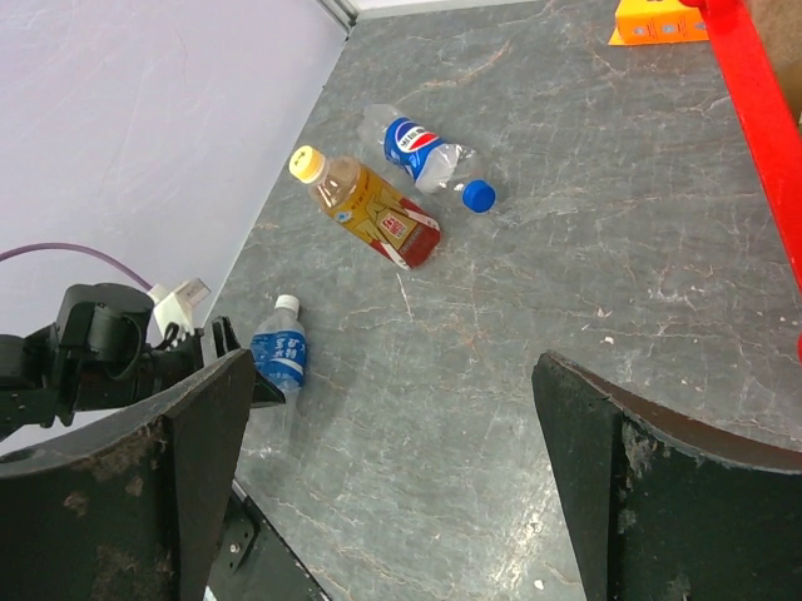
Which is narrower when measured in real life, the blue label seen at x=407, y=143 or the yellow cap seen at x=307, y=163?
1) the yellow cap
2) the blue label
1) the yellow cap
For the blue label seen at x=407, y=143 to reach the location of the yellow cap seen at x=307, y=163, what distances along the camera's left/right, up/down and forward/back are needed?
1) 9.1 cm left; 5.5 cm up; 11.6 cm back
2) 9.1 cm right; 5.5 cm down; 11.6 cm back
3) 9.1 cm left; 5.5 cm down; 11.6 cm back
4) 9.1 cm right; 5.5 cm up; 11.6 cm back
3) 9.1 cm left; 5.5 cm down; 11.6 cm back
